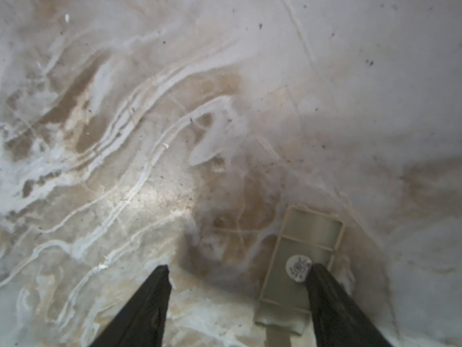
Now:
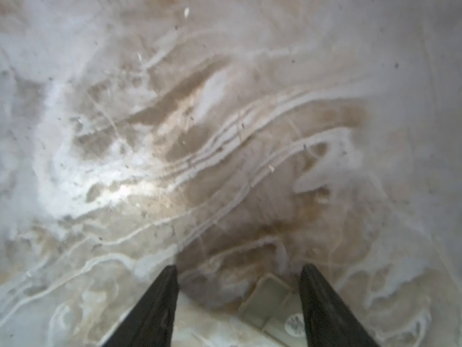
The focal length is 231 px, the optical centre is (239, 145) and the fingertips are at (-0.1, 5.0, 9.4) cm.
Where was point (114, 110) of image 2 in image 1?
[28, 114]
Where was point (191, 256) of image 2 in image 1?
[115, 236]
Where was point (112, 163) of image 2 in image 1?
[36, 160]
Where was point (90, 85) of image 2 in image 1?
[6, 96]
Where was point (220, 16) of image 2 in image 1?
[94, 15]
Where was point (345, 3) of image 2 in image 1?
out of view
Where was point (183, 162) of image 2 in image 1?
[91, 151]
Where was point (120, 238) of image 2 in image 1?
[55, 226]
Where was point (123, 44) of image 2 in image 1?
[24, 56]
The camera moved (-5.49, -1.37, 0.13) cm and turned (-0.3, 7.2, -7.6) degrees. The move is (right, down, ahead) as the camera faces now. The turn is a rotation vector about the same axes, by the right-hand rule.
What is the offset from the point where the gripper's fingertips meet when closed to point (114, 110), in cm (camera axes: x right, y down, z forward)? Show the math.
In image 1: (28, 114)
Lens distortion: small
Without the rotation = (28, 114) rotated by (0.3, -7.2, 7.6) degrees = (-25, 75)
Disparity in x = -25 - 114 = -139 px
Pixels from centre = -25 - 239 = -264 px
Depth = (focal length × move right - pixels from centre × move ahead) / disparity = (231 × (-5.49) - (-264) × 0.13) / (-139) = (-1268.19 - (-34.32)) / (-139) = -1233.87 / (-139) = 8.9 cm
Right of the camera = (x - centre x) × depth / focal length = (114 - 239) × 8.9 / 231 = -4.8 cm
Down from the camera = (y - centre y) × depth / focal length = (110 - 145) × 8.9 / 231 = -1.3 cm
From the fingertips = (right, down, depth) - fingertips = (-4.8, -1.3, 8.9) - (-0.1, 5.0, 9.4) = (-4.7, -6.3, -0.5) cm
Between the fingers? no
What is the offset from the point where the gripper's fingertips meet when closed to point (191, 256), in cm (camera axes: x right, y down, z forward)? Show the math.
In image 1: (115, 236)
Lens distortion: small
Without the rotation = (115, 236) rotated by (0.3, -7.2, 7.6) degrees = (63, 222)
Disparity in x = 63 - 191 = -128 px
Pixels from centre = 63 - 239 = -176 px
Depth = (focal length × move right - pixels from centre × move ahead) / disparity = (231 × (-5.49) - (-176) × 0.13) / (-128) = (-1268.19 - (-22.88)) / (-128) = -1245.31 / (-128) = 9.7 cm
Right of the camera ≈ -2.0 cm
Down from the camera ≈ 4.4 cm
From the fingertips = (right, down, depth) - fingertips = (-2.0, 4.4, 9.7) - (-0.1, 5.0, 9.4) = (-1.9, -0.6, 0.3) cm
Between the fingers? maybe
